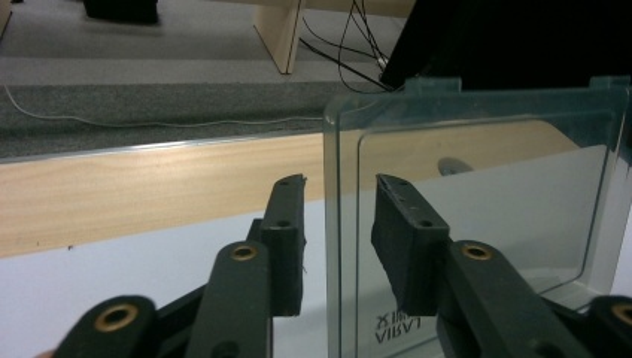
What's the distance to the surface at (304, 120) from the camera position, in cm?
143.3cm
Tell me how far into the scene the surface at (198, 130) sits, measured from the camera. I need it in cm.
123.4cm
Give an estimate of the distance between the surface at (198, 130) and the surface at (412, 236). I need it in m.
1.267m
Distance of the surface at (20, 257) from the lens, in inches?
7.2in
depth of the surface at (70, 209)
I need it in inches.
9.0in
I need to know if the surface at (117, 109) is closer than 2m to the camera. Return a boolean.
true
